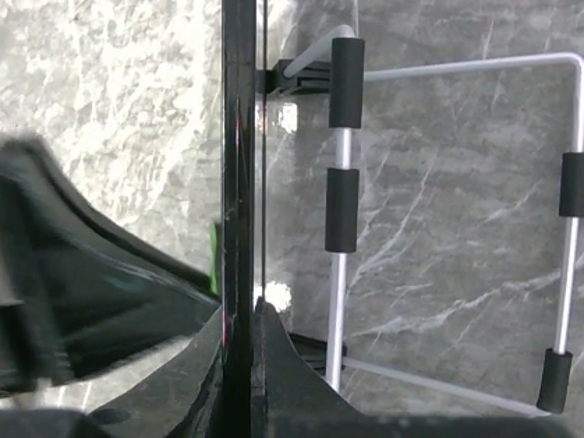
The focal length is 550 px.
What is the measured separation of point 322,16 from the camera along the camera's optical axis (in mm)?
297

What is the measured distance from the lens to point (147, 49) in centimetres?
37.1

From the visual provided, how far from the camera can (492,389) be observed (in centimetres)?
26.0

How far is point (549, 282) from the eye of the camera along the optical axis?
24.4 centimetres

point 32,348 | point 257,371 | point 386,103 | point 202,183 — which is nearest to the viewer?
point 257,371

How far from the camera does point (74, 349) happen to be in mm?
230

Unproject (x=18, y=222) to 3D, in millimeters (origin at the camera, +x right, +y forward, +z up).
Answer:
(-103, 201, -1)

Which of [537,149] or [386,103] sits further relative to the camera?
[386,103]

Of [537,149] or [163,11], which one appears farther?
[163,11]

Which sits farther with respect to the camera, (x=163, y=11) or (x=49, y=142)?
(x=49, y=142)

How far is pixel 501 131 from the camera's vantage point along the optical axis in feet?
0.825

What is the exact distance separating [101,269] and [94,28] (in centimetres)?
24.6

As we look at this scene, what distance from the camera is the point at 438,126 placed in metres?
0.267

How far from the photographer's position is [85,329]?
0.233 metres

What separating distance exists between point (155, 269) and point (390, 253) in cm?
12.0

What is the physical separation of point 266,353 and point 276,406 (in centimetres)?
2.5

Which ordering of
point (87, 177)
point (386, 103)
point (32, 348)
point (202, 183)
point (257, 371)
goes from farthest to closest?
point (87, 177), point (202, 183), point (386, 103), point (32, 348), point (257, 371)

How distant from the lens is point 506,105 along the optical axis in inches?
9.83

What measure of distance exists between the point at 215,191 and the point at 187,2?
0.121 meters

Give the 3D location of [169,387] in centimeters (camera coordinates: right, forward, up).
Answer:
(-2.0, 8.6, -2.7)

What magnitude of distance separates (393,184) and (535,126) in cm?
7.0

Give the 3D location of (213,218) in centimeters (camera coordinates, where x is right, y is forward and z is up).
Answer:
(-5.0, 34.9, 0.0)

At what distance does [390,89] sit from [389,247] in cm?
7.9
